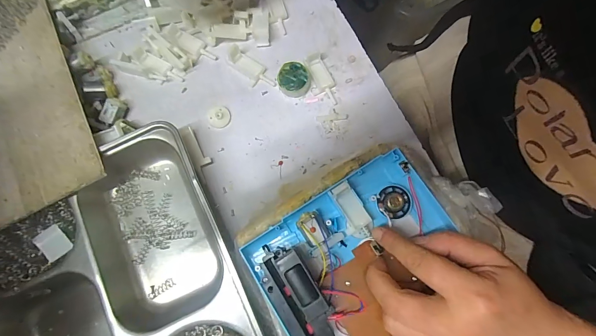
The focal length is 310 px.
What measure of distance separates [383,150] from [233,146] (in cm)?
15.0

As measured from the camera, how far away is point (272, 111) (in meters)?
0.33

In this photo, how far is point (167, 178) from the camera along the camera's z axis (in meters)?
0.31

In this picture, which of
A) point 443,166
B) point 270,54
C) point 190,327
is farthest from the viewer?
point 443,166

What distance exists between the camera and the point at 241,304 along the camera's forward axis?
253mm

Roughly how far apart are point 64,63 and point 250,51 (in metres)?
0.18

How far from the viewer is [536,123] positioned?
0.21 metres

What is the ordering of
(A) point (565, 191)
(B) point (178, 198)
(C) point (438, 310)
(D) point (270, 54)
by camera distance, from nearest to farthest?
(C) point (438, 310)
(A) point (565, 191)
(B) point (178, 198)
(D) point (270, 54)

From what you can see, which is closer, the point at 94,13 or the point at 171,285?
the point at 171,285

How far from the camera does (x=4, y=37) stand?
1.048 feet

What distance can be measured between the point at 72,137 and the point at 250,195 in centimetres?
16.9

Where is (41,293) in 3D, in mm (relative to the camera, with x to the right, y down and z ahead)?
(-238, 117, 289)

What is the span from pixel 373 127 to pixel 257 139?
4.74 inches

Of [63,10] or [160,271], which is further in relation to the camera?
[63,10]

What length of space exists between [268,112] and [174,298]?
20.0 centimetres

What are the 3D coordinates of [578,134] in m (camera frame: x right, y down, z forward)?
(0.164, -0.020, 0.181)

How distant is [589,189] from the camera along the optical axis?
0.20m

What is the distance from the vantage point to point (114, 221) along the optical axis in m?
0.30

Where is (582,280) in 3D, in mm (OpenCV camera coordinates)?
(278, 110, 304)

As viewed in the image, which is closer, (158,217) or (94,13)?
(158,217)

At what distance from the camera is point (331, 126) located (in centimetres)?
32.3

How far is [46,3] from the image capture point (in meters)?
0.34

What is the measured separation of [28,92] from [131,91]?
0.09 meters
